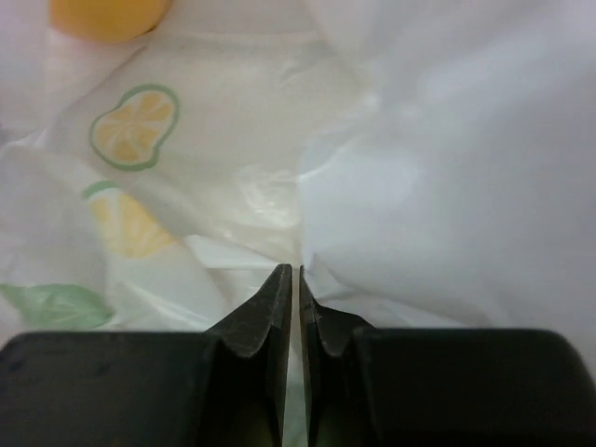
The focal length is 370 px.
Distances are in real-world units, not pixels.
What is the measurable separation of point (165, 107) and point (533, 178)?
202 mm

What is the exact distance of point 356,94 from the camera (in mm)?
205

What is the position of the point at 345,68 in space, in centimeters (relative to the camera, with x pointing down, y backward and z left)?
(-8.7, -20.8, -2.9)

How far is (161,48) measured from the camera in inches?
9.06

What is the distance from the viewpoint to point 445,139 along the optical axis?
187 mm

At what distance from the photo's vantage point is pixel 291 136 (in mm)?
207

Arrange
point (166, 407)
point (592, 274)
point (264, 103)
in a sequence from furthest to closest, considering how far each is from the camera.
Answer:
1. point (264, 103)
2. point (592, 274)
3. point (166, 407)

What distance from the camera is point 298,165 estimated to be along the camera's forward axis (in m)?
0.201

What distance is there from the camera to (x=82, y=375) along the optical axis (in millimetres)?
34

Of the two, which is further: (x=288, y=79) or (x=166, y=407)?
(x=288, y=79)

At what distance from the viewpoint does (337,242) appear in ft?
0.587

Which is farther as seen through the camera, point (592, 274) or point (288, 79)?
point (288, 79)

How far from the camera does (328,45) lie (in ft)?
0.687

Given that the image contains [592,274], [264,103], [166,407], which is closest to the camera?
[166,407]

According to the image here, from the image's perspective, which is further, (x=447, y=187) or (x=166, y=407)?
(x=447, y=187)

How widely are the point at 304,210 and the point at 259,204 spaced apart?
2.5 cm

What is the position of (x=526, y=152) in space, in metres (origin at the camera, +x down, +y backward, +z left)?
(-0.034, -0.176, -0.112)

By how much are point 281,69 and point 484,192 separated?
13.1cm

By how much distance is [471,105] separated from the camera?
18.5cm

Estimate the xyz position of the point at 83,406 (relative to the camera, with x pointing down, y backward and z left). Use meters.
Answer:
(0.016, -0.032, 0.019)

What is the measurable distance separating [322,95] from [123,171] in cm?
12.4

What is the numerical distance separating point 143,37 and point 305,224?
164 millimetres

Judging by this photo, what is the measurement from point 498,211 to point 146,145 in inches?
7.62
